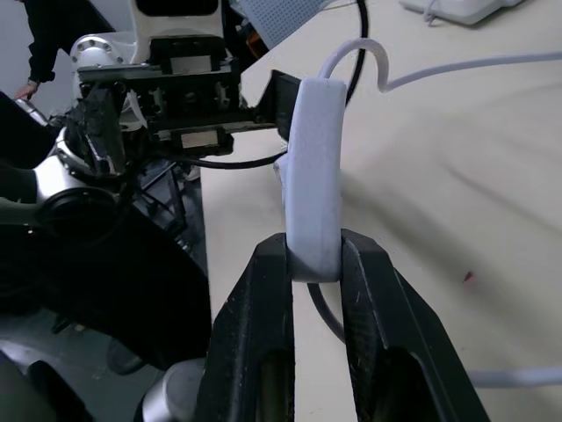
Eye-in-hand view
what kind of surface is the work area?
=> It's a plain, light-coloured tabletop.
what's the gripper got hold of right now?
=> A white, elongated block-shaped object
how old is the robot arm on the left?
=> Can't tell from the photo
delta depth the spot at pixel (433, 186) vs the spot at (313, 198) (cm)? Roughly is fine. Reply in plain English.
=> The depth gap between the spot at (313, 198) and the farther spot at pixel (433, 186) is 14 centimeters.
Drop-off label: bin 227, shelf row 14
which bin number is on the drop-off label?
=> Bin 227
